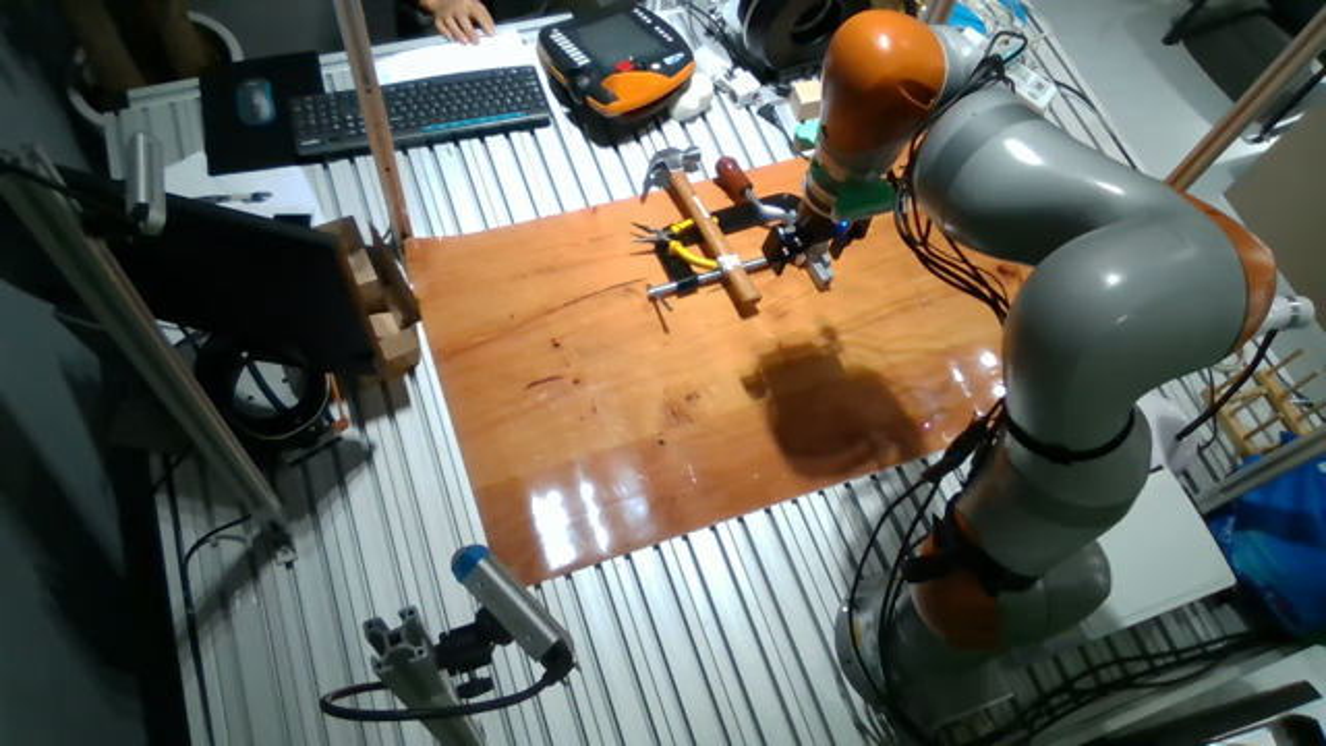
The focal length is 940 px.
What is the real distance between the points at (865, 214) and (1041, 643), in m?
0.59
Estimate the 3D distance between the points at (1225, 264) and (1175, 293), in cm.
5.1
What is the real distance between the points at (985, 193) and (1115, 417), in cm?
22.3
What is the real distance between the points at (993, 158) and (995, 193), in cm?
3.2
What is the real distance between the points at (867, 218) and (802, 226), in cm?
9.6
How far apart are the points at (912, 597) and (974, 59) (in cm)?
57.2
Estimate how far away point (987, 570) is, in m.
0.92
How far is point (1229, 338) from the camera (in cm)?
72.2
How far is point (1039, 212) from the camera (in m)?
0.82
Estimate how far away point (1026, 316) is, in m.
0.74
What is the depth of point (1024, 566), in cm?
90.0
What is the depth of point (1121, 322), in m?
0.69
